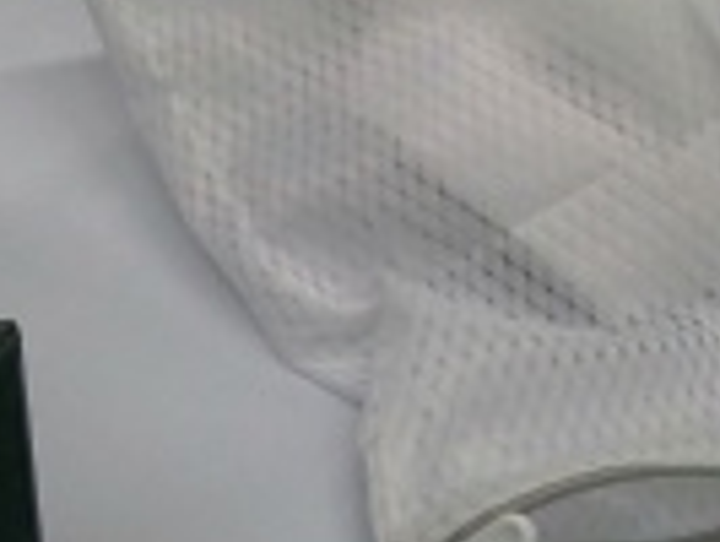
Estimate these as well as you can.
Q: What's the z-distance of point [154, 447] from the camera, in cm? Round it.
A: 29 cm.
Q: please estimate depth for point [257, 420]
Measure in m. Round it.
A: 0.30 m.
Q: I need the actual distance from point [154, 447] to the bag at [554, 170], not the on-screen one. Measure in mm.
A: 130 mm.
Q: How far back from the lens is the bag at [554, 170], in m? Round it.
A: 0.32 m.
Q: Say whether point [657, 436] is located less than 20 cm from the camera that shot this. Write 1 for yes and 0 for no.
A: 0
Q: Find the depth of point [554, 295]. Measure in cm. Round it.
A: 32 cm.
